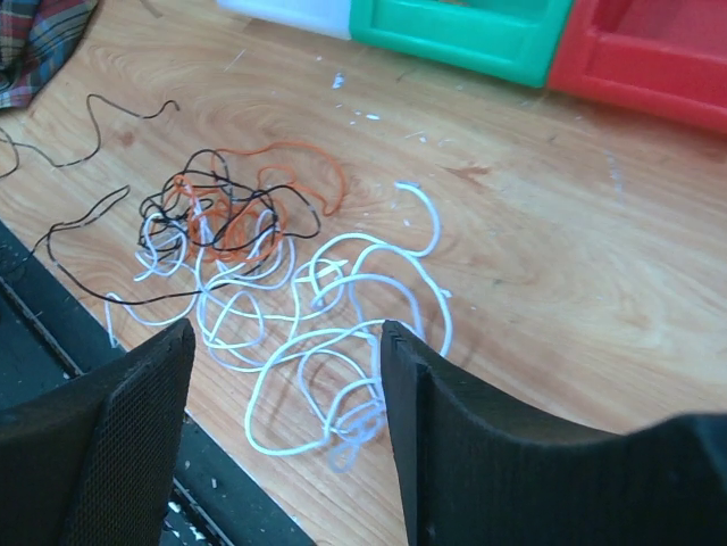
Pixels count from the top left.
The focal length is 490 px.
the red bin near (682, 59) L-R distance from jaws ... 166 millimetres to the right
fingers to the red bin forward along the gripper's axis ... 122 millimetres
